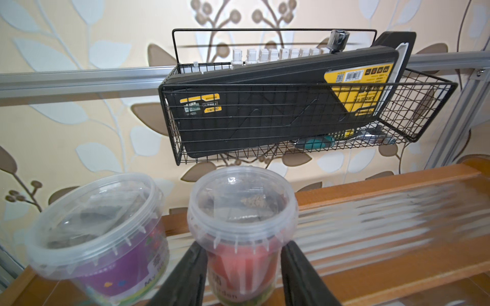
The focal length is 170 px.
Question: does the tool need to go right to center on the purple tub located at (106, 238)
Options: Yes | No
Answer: No

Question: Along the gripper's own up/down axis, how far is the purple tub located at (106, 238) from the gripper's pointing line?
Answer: 0.9 centimetres up

